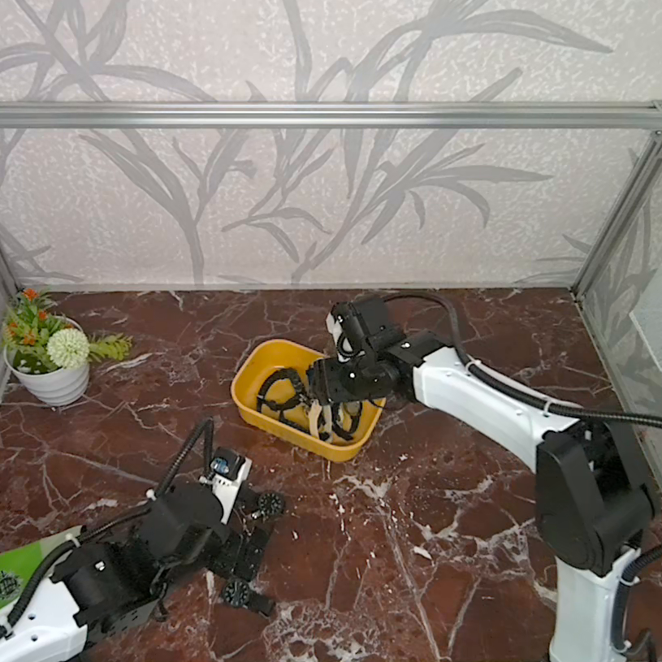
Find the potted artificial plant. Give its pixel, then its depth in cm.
(47, 353), 94.1 cm
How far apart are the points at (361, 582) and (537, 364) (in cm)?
53.8
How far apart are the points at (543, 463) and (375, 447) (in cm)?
49.0
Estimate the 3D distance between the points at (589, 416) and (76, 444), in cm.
78.2
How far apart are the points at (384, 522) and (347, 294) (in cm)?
49.2
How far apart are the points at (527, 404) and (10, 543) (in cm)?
75.7
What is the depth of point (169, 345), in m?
1.14
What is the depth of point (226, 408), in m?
1.05
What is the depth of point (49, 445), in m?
1.01
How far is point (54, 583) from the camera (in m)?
0.55
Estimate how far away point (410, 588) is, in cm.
85.3
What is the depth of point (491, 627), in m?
0.82
